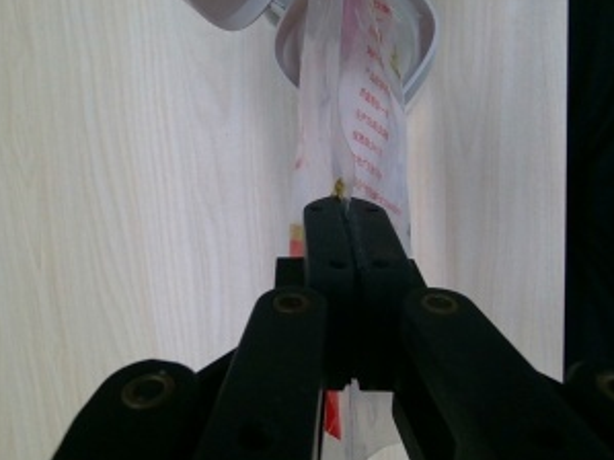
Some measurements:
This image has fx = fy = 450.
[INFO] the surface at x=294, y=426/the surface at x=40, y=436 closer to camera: the surface at x=294, y=426
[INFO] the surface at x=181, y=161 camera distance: 0.358 m
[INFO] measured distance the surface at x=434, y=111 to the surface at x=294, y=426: 0.298 m
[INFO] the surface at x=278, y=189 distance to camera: 0.344 m
